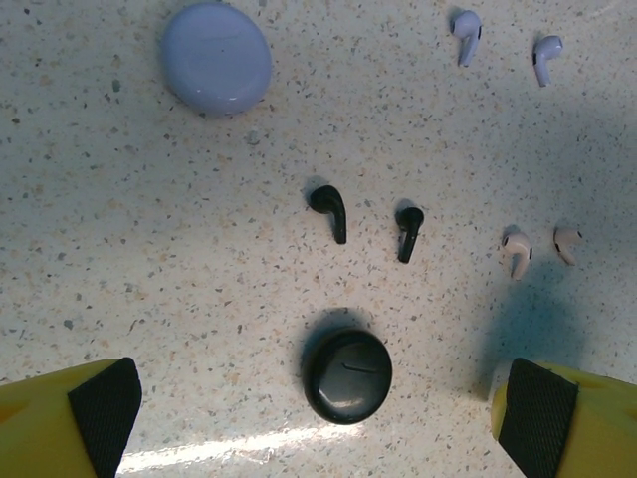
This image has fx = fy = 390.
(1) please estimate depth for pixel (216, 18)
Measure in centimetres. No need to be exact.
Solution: 17 cm
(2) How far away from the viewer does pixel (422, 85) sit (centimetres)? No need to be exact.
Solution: 24 cm
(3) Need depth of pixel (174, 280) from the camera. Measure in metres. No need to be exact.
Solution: 0.18 m
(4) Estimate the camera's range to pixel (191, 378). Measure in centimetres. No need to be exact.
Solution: 18 cm
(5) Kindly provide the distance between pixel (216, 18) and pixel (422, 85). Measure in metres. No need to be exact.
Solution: 0.13 m
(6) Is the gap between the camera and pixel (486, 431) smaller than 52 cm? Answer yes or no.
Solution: yes
